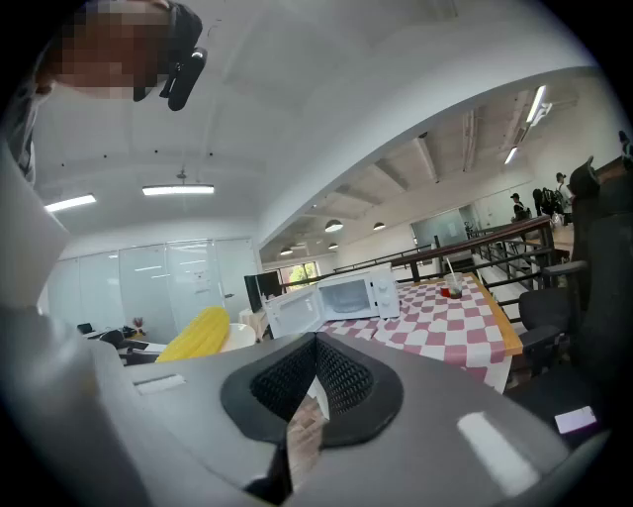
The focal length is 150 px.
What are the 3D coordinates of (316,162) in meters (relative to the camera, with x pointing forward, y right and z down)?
(1.973, -0.009, -1.342)

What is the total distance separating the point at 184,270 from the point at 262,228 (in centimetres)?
199.4

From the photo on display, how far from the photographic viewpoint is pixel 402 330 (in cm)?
51.3

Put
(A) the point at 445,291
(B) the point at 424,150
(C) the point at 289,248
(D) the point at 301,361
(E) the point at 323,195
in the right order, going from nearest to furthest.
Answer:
(D) the point at 301,361, (A) the point at 445,291, (E) the point at 323,195, (B) the point at 424,150, (C) the point at 289,248

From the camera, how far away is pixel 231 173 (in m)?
2.75

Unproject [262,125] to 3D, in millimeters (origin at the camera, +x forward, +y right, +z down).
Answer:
(2005, -944, -2231)

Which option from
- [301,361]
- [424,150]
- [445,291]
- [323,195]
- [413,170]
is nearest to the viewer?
[301,361]

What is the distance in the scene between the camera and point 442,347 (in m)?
0.32

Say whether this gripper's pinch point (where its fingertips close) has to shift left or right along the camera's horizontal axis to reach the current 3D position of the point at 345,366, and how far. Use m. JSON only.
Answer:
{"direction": "right", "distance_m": 0.023}

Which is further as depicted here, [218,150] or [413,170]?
[413,170]

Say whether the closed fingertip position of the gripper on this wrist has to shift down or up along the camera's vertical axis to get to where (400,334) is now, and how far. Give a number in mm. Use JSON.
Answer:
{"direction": "down", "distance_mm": 247}

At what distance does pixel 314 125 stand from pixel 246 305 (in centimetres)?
371.8

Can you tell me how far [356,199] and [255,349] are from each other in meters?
5.52

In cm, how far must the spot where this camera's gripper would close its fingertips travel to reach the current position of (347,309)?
76.3

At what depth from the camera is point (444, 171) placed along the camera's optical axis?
3.89m

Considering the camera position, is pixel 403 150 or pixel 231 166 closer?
pixel 231 166

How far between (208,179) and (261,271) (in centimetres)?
247.1

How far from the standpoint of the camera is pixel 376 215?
586.5 centimetres

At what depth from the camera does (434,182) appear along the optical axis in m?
4.20

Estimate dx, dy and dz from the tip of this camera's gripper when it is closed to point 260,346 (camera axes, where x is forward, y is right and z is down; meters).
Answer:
(-0.021, -0.030, 0.006)

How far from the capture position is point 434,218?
4.45 m

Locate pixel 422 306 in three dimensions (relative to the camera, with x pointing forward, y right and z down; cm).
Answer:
(64.9, 53.5, 26.1)

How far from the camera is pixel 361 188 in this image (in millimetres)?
4738

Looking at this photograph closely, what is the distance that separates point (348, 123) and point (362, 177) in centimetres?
294.8

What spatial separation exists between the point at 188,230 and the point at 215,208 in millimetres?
816

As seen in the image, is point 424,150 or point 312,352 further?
point 424,150

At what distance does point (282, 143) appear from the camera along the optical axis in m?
2.47
